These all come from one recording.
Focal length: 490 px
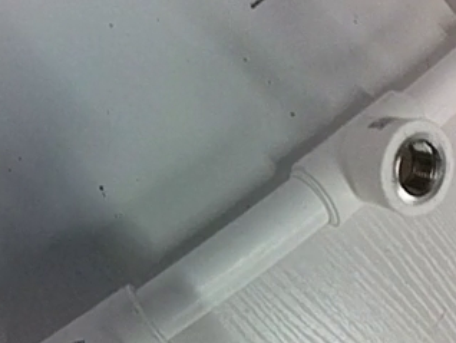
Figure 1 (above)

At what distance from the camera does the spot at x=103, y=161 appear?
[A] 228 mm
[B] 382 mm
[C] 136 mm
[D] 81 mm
[A] 228 mm
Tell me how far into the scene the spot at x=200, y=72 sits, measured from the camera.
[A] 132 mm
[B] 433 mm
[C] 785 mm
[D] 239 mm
[D] 239 mm
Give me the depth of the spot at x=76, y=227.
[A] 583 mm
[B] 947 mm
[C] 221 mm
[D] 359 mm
[C] 221 mm
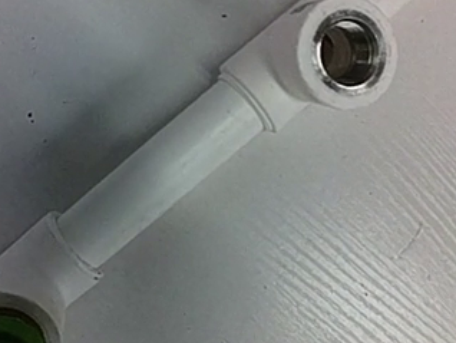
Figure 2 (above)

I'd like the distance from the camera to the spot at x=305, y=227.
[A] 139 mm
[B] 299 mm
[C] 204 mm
[C] 204 mm
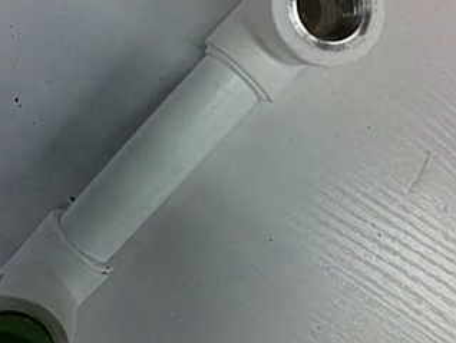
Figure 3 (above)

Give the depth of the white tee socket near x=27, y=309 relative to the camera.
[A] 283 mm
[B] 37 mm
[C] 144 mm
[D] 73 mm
[C] 144 mm
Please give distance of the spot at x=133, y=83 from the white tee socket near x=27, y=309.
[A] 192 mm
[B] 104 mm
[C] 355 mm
[B] 104 mm
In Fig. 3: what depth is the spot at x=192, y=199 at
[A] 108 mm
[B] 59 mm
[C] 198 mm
[C] 198 mm
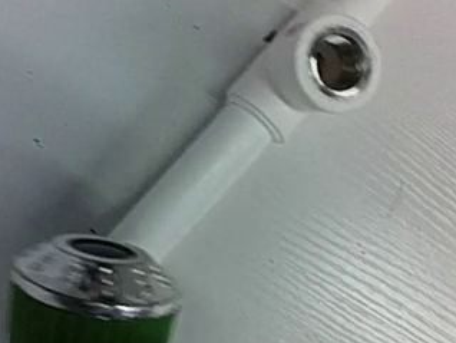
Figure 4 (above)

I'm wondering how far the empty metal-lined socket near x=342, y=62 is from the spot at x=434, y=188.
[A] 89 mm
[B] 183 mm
[A] 89 mm
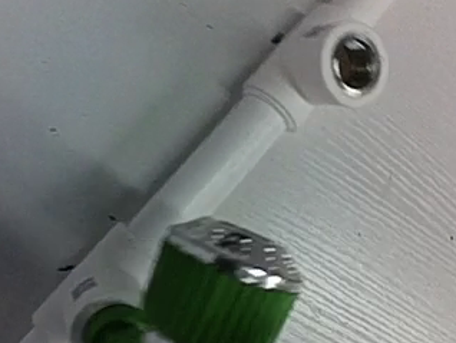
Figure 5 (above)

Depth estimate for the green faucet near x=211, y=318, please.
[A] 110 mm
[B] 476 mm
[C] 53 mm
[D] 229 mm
[A] 110 mm
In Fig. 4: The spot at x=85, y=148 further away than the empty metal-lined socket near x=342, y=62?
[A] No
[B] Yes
[B] Yes
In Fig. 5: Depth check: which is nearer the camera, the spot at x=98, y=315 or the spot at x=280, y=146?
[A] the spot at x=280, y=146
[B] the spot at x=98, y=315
[B] the spot at x=98, y=315
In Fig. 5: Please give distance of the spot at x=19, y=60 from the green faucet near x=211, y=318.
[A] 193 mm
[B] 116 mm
[A] 193 mm
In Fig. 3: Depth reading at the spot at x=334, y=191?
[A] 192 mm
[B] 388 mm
[A] 192 mm
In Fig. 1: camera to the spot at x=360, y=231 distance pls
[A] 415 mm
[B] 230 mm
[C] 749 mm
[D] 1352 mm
[B] 230 mm
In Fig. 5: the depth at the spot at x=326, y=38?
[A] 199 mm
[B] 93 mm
[A] 199 mm
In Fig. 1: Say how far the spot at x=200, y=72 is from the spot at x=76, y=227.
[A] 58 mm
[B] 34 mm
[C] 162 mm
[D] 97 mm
[D] 97 mm
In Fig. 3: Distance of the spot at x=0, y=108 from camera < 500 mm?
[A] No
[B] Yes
[B] Yes
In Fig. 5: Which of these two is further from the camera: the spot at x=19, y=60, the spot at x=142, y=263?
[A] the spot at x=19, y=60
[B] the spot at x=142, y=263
[A] the spot at x=19, y=60
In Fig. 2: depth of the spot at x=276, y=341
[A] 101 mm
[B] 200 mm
[B] 200 mm
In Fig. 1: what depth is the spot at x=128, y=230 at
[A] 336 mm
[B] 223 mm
[B] 223 mm
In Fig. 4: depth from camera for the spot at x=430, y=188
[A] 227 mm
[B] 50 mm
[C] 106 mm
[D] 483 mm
[A] 227 mm
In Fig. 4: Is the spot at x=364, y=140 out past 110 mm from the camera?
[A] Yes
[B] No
[A] Yes
